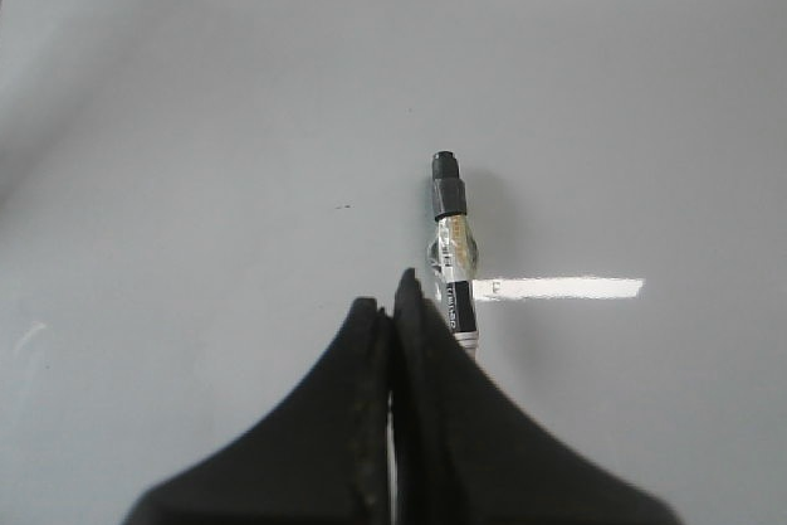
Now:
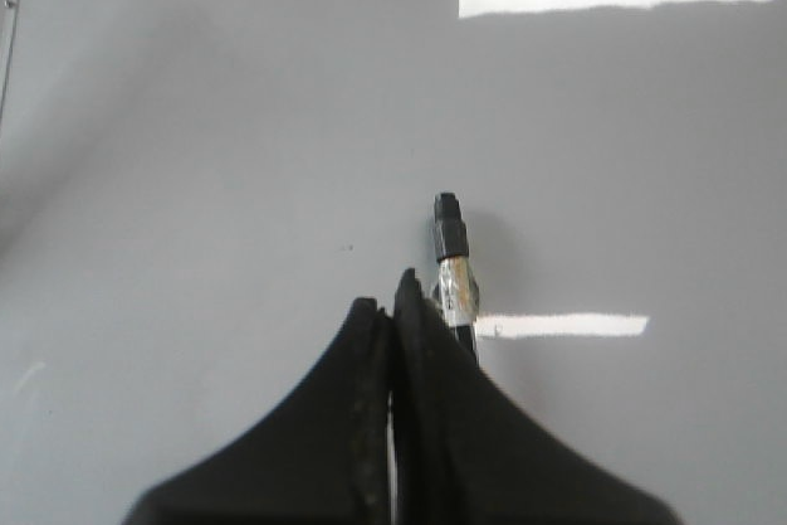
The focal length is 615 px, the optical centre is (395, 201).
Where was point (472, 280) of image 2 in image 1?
[470, 238]
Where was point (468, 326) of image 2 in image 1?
[466, 282]
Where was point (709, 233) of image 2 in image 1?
[711, 191]
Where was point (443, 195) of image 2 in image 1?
[441, 154]
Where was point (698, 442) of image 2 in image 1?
[694, 398]
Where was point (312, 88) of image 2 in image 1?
[307, 44]
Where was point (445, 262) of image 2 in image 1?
[443, 220]
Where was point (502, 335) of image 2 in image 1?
[500, 293]
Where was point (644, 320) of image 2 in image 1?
[642, 282]
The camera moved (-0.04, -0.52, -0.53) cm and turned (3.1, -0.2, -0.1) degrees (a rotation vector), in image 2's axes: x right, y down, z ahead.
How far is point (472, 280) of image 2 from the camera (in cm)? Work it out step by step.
In image 1: (470, 238)
Lens distortion: small
Corrected for the turn = (470, 238) rotated by (-3.1, 0.2, 0.1) degrees = (472, 272)
Shift in y = 272 - 280 = -8 px, too small to triangulate
Depth: about 36.6 cm
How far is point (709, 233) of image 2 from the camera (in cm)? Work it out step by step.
In image 1: (711, 191)
Lens distortion: small
Corrected for the turn = (711, 191) rotated by (-3.1, 0.2, 0.1) degrees = (714, 225)
Shift in y = 225 - 233 = -8 px, too small to triangulate
Depth: about 39.1 cm
